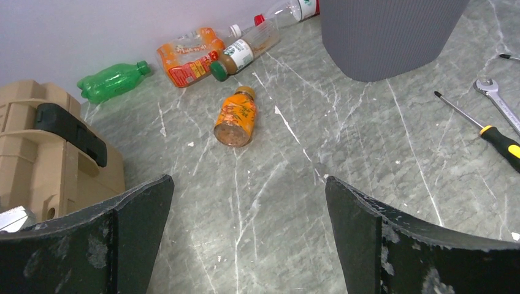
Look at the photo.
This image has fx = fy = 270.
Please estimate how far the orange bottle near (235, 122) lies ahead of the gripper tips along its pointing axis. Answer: 22.9 cm in the pointing direction.
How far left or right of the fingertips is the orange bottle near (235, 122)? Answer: From here, 3.5 cm left.
